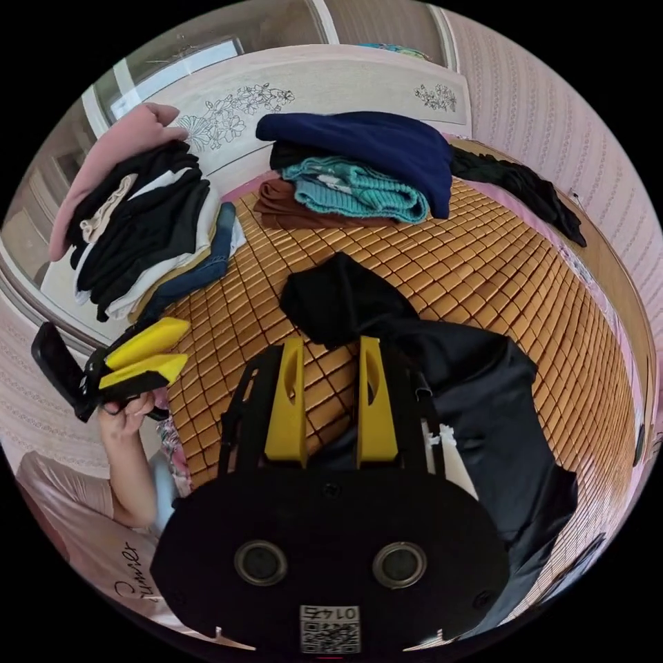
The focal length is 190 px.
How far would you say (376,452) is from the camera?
5.8cm

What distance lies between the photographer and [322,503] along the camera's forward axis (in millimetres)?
40

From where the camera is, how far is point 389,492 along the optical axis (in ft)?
0.135

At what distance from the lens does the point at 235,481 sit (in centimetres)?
4.3

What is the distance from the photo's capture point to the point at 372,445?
0.060 metres

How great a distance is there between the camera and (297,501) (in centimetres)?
4.0

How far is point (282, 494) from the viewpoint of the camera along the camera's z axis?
4.2 centimetres

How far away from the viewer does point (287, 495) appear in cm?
4.1
